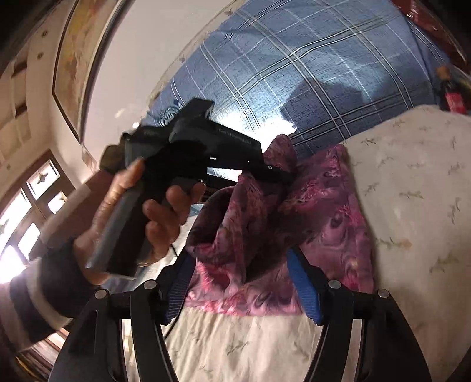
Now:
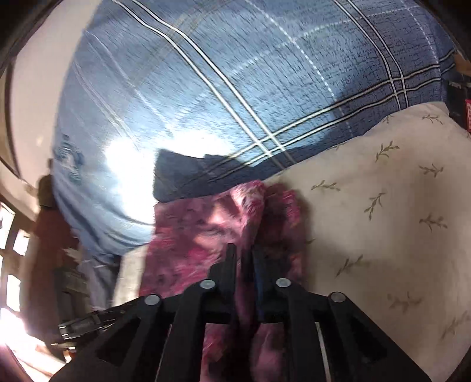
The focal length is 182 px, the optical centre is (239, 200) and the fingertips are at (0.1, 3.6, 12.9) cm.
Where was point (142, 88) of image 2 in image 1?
[268, 79]
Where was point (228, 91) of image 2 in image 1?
[320, 90]
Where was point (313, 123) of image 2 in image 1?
[361, 112]
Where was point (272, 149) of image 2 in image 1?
[340, 124]
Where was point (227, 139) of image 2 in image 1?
[316, 115]
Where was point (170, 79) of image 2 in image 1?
[288, 78]
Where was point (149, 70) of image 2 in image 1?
[274, 70]
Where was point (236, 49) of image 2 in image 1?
[325, 71]
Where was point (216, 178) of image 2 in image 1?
[305, 140]
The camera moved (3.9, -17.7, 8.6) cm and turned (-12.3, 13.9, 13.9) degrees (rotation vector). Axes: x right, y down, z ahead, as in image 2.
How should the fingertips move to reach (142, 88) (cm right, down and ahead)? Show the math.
Same point in image 1: (268, 79)
Lens distortion: too large to triangulate
Depth by eye ≈ 16.7 cm
Right of the camera ≈ -11.9 cm
Down from the camera ≈ -13.7 cm
From the fingertips = (right, down, depth) - fingertips = (-11.9, -13.7, 16.7) - (0.1, 3.6, 12.9) = (-12.0, -17.3, 3.8) cm
If I closed now, would that point be between the fingertips? no
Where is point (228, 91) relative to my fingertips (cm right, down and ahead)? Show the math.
Same point in image 1: (320, 90)
Lens distortion: too large to triangulate
Depth by eye ≈ 15.1 cm
Right of the camera ≈ -1.0 cm
Down from the camera ≈ -10.5 cm
From the fingertips = (right, down, depth) - fingertips = (-1.0, -10.5, 15.1) - (0.1, 3.6, 12.9) = (-1.1, -14.1, 2.2) cm
If I closed now, would that point be between the fingertips? no
